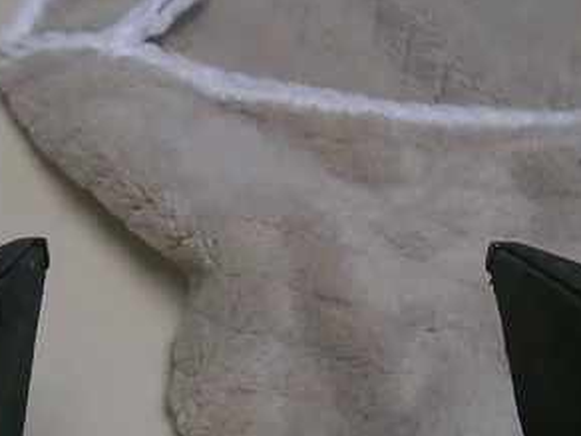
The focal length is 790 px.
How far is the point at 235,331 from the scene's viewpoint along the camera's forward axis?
181 mm

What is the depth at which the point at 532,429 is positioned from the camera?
0.359ft

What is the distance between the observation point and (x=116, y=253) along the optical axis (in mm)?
203

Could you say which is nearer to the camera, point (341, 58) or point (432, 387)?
point (432, 387)

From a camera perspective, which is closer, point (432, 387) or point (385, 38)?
point (432, 387)

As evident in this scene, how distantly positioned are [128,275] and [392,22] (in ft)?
0.424

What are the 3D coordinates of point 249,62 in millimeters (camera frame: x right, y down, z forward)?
(-13, -50, 249)

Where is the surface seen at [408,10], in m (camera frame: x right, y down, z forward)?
(0.039, -0.070, 0.270)

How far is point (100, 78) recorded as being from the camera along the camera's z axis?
21.9 cm

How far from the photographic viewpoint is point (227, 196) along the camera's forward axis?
19.7 cm

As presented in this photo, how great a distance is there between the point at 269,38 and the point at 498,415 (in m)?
0.138

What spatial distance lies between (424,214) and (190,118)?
0.067 metres

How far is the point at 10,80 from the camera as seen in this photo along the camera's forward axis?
227 millimetres

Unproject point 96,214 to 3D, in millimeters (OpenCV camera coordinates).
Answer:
(-54, -1, 212)

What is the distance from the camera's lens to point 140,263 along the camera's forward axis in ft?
0.662

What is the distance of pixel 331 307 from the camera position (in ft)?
0.605

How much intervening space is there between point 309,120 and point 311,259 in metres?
0.046

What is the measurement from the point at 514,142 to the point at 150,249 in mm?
107

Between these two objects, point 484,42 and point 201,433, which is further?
point 484,42

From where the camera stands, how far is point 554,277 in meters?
0.107

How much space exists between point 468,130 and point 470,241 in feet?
0.123
